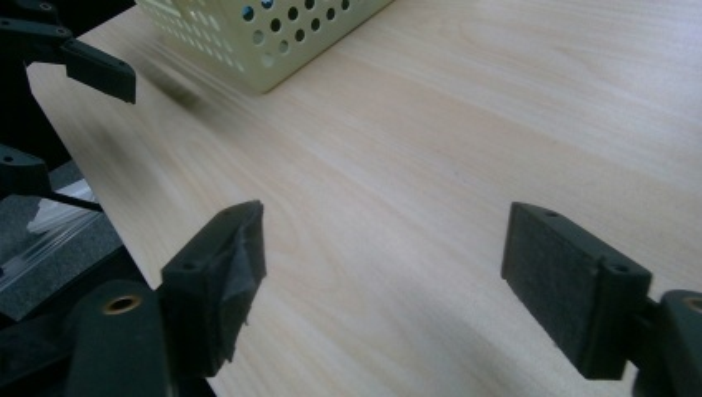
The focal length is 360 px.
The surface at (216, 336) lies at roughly 2.8 in from the camera.
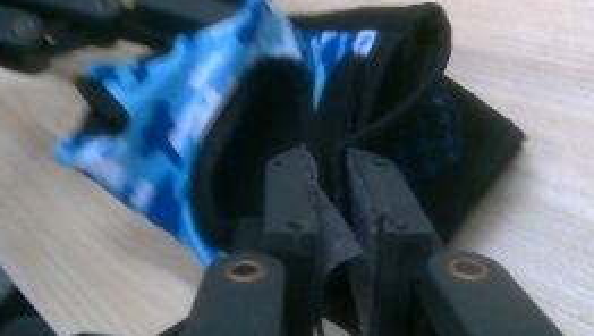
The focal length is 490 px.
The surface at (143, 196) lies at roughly 4.7 in from the camera.
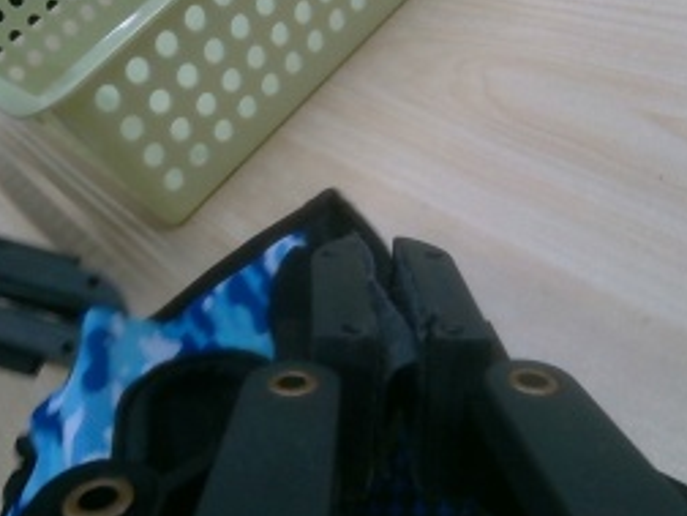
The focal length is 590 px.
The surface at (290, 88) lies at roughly 10.5 in from the camera.
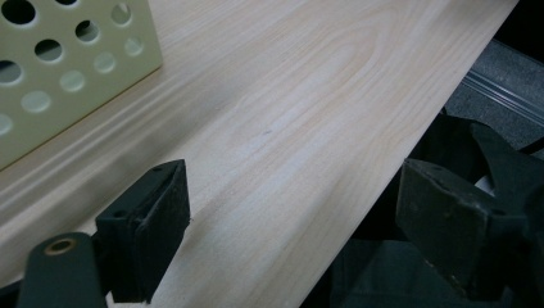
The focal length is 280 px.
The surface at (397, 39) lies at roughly 7.1 in from the camera.
